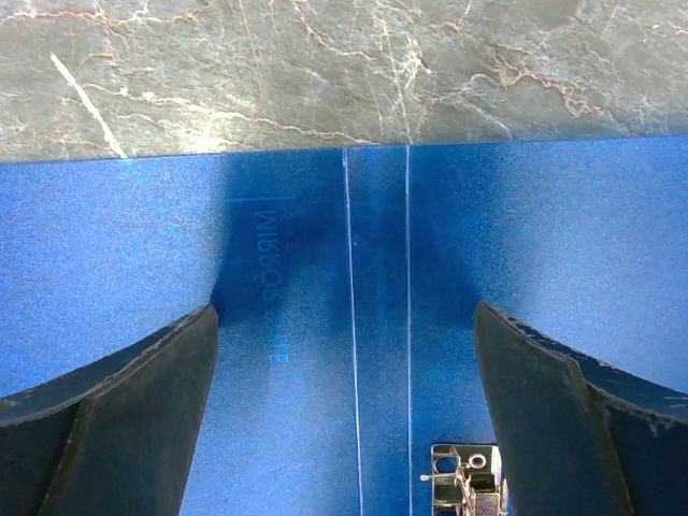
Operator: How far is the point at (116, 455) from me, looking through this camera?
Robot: 8.4cm
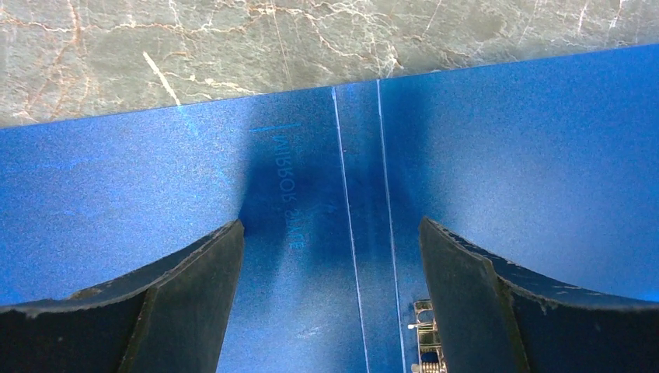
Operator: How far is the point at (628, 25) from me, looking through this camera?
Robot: 13.9cm
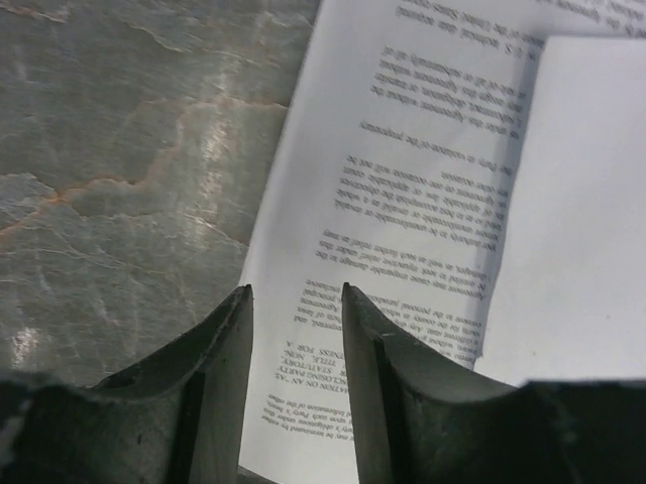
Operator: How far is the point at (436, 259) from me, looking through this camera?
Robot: 17.9cm
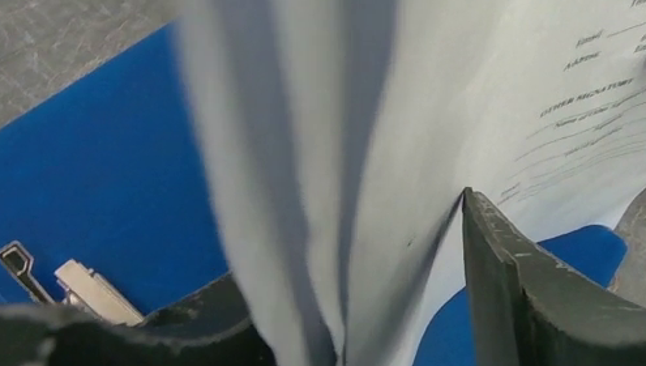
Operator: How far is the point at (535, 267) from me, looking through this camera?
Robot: 9.0cm
